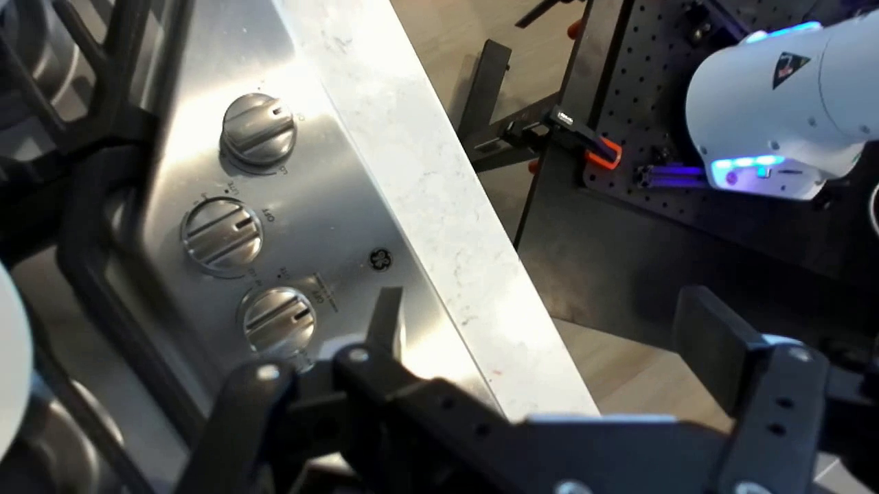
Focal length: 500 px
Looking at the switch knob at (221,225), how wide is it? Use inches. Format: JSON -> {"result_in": 1.7}
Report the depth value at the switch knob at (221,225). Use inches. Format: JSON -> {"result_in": 11.0}
